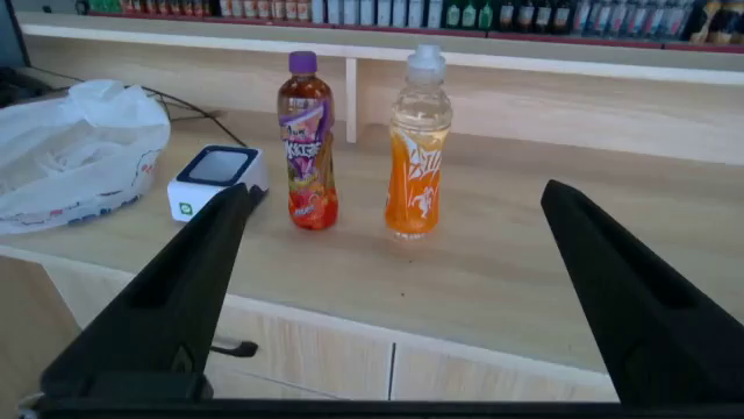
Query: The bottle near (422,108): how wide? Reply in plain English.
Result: 5.2 centimetres wide.
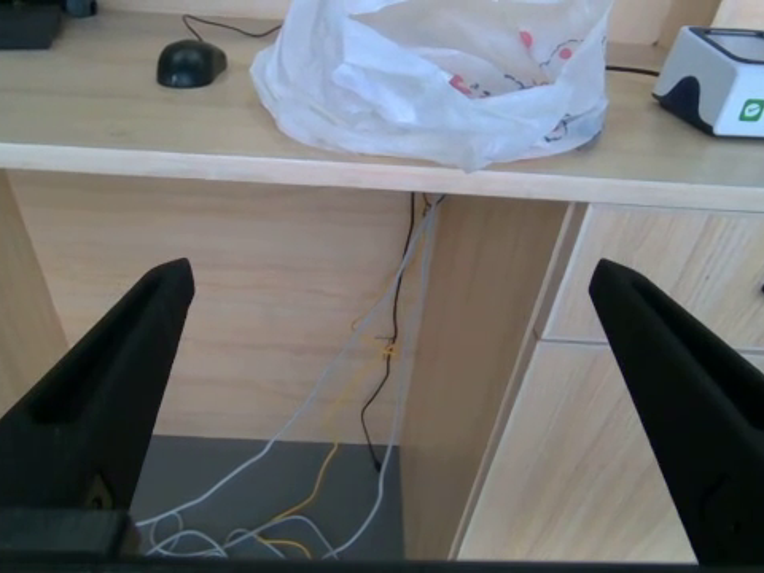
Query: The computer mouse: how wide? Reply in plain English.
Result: 6.7 centimetres wide.
